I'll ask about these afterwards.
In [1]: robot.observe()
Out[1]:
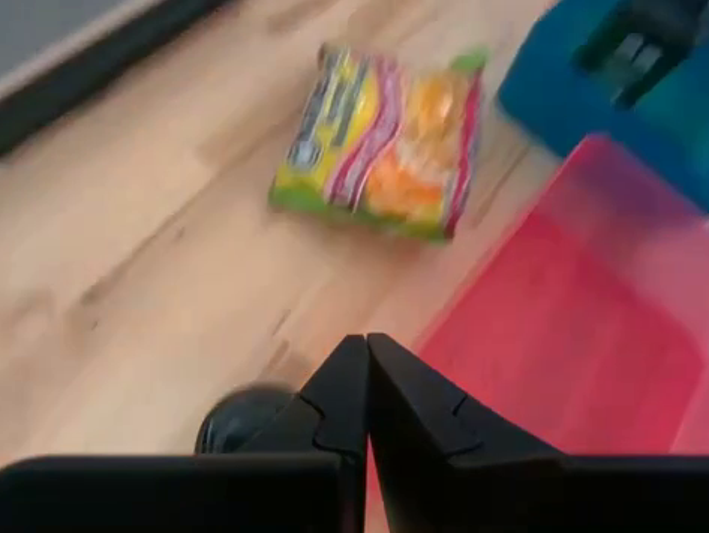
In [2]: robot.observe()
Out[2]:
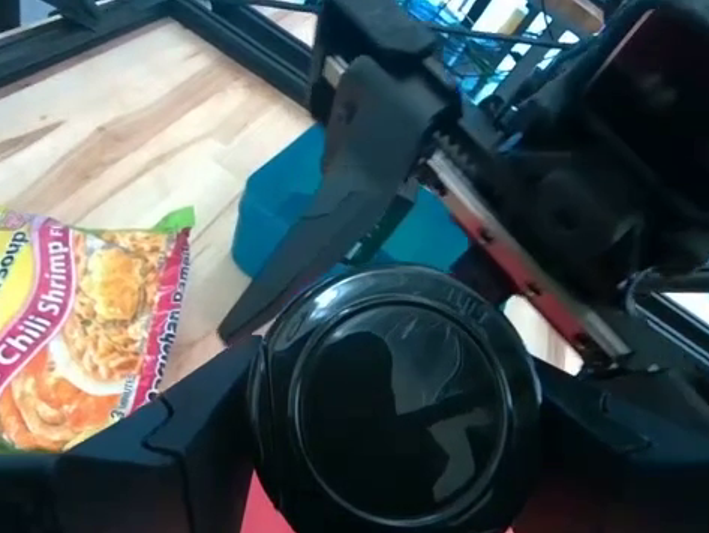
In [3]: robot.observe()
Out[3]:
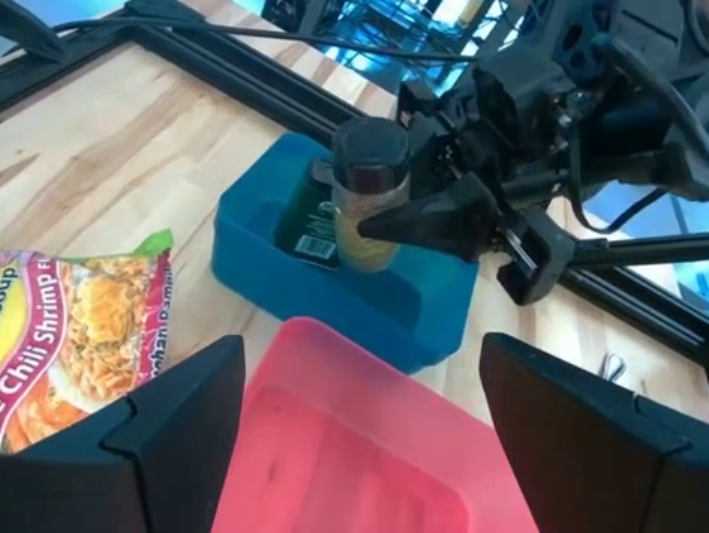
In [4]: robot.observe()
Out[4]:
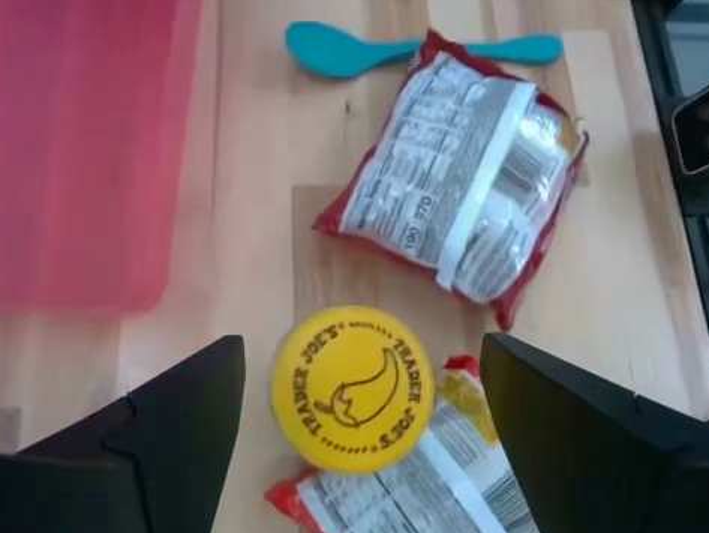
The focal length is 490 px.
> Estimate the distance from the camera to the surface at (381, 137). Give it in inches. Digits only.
9.9
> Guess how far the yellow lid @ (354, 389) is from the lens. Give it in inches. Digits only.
5.4
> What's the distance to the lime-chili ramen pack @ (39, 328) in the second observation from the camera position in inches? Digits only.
8.2
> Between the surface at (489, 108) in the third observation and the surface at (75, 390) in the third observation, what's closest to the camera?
surface at (75, 390) in the third observation
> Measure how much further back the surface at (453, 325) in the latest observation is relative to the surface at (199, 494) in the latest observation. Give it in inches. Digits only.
7.3
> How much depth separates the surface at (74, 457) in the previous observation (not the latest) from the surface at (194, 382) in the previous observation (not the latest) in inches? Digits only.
0.9
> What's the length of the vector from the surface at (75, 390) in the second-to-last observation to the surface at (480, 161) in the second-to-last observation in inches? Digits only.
10.4
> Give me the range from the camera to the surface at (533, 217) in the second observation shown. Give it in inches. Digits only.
5.5
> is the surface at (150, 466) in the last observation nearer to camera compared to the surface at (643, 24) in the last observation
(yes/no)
Yes
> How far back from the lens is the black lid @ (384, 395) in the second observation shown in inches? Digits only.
2.8
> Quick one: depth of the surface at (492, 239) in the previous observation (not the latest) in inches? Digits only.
12.2
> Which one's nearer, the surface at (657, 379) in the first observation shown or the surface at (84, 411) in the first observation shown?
surface at (84, 411) in the first observation shown
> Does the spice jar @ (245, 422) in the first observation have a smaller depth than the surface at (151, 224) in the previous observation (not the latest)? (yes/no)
Yes
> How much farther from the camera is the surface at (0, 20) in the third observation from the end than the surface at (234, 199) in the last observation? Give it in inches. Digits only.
4.9
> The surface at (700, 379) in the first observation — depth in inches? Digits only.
13.6
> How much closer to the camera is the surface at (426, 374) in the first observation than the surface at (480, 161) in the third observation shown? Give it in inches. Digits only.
9.1
